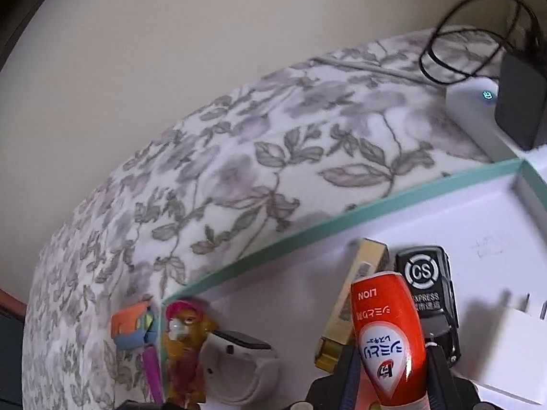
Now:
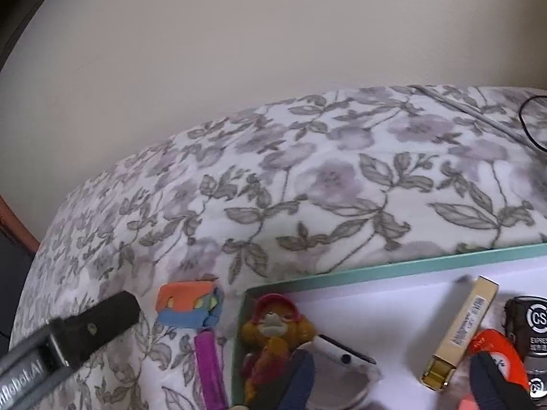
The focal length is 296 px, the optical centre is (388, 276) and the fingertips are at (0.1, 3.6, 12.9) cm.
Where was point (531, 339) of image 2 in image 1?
[414, 297]
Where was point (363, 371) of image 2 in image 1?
[249, 359]
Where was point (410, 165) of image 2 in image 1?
[299, 139]
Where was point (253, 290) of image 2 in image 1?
[166, 301]
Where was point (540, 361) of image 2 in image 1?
[429, 322]
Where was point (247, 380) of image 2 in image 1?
[170, 383]
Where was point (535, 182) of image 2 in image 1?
[435, 119]
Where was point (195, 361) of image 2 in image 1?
[146, 375]
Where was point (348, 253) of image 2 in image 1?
[246, 243]
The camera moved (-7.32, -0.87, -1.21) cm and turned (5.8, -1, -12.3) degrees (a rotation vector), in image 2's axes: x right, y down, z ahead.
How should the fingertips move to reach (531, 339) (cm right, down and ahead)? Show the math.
Same point in image 1: (414, 297)
Lens distortion: too large to triangulate
Depth ≈ 15.8 cm
Right of the camera ≈ 8.5 cm
Down from the camera ≈ 3.7 cm
Offset = (right, down, depth) - fingertips = (8.5, 3.7, 15.8) - (0.1, 3.6, 12.9) = (8.4, 0.1, 2.9) cm
If I closed now, would that point be between the fingertips? no
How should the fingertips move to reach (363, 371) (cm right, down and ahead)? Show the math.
Same point in image 1: (249, 359)
Lens distortion: too large to triangulate
Depth ≈ 16.0 cm
Right of the camera ≈ -1.4 cm
Down from the camera ≈ 5.3 cm
Offset = (right, down, depth) - fingertips = (-1.4, 5.3, 16.0) - (0.1, 3.6, 12.9) = (-1.5, 1.7, 3.1) cm
If I closed now, would that point be between the fingertips? no
